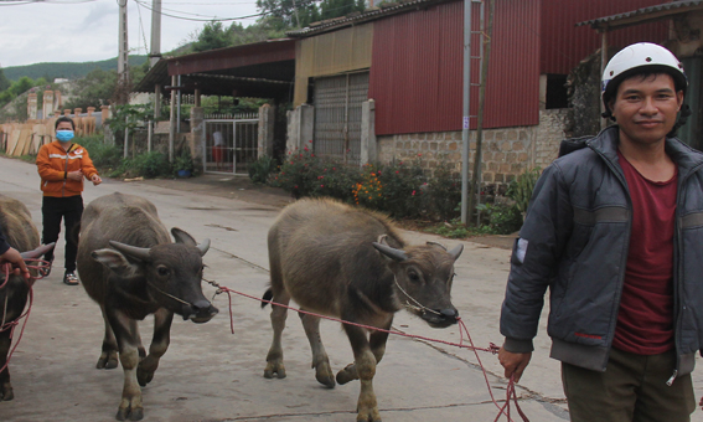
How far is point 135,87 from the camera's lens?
1216 inches

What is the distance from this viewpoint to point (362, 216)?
18.6 ft

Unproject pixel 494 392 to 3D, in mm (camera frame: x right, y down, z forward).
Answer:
(945, 1212, 5418)

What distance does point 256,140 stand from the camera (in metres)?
25.9

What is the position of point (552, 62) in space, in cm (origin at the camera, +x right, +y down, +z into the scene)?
(362, -268, 1504)

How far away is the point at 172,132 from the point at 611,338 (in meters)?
25.8

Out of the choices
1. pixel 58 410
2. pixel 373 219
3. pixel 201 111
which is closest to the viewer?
pixel 58 410

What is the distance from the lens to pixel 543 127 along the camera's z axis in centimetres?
1466

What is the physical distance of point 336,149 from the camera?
2079 cm

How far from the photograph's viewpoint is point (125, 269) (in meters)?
4.92

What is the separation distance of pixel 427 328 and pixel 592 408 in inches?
172

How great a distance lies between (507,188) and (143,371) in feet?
36.4

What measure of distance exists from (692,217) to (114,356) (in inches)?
167

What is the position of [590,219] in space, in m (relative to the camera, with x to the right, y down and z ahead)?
(0.80, 0.03, 2.77)

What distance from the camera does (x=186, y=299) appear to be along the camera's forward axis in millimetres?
4698

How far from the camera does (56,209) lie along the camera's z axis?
319 inches

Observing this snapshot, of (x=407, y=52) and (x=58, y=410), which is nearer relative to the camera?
(x=58, y=410)

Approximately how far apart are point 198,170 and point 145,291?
74.3 ft

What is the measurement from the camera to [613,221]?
2.74 metres

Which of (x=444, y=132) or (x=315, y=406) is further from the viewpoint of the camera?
(x=444, y=132)

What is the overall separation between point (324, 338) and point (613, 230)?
14.3 feet

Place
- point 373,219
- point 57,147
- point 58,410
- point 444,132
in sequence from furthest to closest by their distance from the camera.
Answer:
point 444,132, point 57,147, point 373,219, point 58,410

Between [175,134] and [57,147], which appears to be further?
[175,134]
